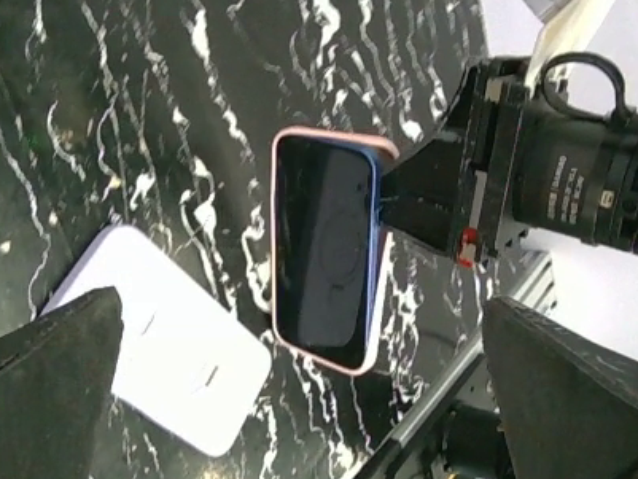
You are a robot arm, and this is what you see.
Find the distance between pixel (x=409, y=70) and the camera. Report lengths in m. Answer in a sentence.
The depth is 0.548 m.
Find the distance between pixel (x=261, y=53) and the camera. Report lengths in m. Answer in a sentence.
The depth is 0.411 m.
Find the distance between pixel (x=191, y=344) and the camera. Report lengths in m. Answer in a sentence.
The depth is 0.361 m.
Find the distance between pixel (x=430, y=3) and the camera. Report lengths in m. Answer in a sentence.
The depth is 0.573 m.
